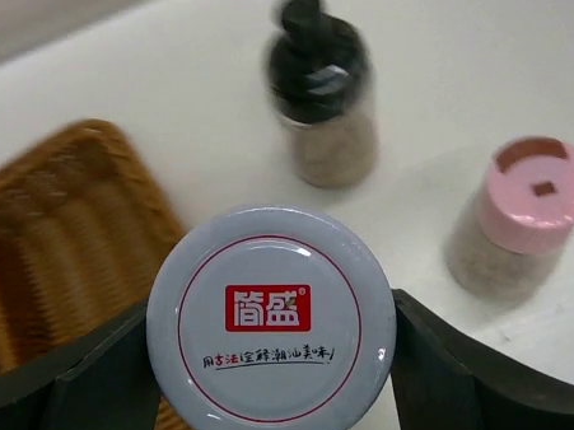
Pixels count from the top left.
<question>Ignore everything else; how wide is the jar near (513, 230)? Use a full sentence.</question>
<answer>For the jar near (513, 230), the width is 4.4 centimeters.</answer>
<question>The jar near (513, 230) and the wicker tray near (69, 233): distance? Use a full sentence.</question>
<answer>The jar near (513, 230) and the wicker tray near (69, 233) sit about 31.0 centimeters from each other.</answer>
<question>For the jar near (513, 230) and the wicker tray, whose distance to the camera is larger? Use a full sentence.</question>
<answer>Measured from the camera, the farther of the jar near (513, 230) and the wicker tray is the wicker tray.</answer>
